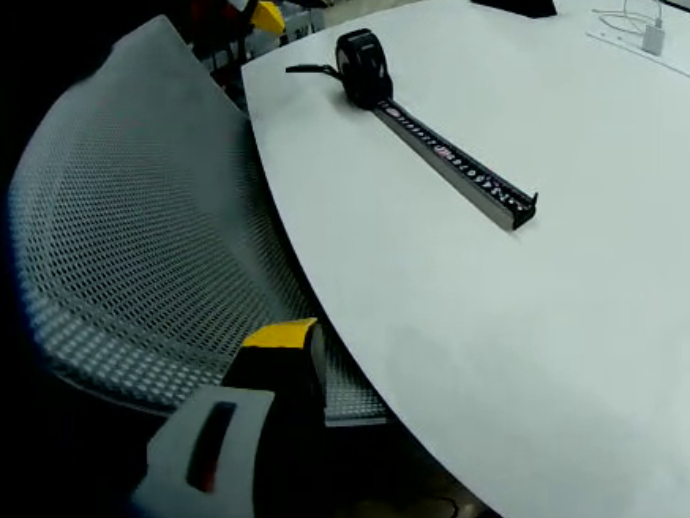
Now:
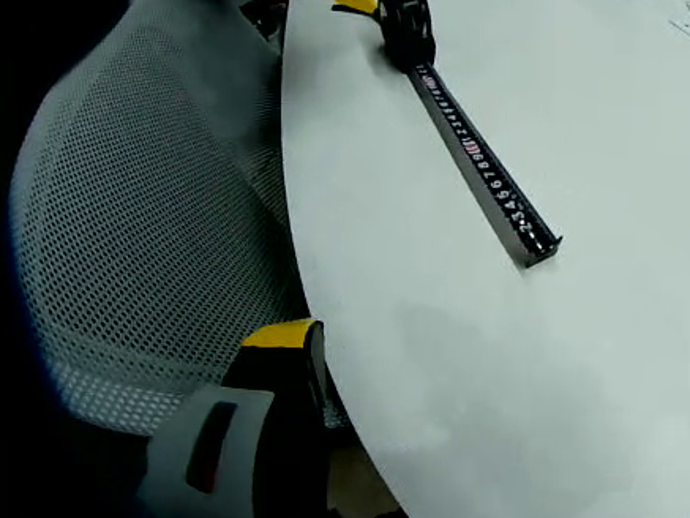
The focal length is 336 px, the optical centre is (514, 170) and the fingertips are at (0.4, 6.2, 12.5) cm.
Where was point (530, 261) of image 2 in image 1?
[516, 223]
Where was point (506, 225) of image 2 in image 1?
[487, 200]
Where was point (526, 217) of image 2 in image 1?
[503, 190]
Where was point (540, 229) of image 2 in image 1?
[517, 196]
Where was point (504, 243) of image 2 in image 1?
[488, 215]
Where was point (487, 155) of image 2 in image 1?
[457, 154]
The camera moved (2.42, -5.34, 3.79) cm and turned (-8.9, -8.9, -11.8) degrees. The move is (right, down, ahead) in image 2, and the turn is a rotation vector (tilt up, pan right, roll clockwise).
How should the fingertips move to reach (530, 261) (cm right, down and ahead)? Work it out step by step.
Match in image 1: (516, 223)
Lens distortion: small
With the camera's turn undone = (516, 223) rotated by (8.9, 8.9, 11.8) degrees = (562, 176)
Shift in y = 176 − 261 = -85 px
Pixels from centre = 176 − 170 = 6 px
Depth = (focal length × move down − pixels from centre × move ahead) ÷ shift = (336 × (-5.34) − 6 × 3.79) ÷ (-85) = (-1794.24 − 22.74) ÷ (-85) = -1816.98 ÷ (-85) = 21.4 cm
Right of the camera ≈ 1.0 cm
Down from the camera ≈ 6.0 cm
Offset = (right, down, depth) − fingertips = (1.0, 6.0, 21.4) − (0.4, 6.2, 12.5) = (0.6, -0.2, 8.9) cm
Between the fingers? no
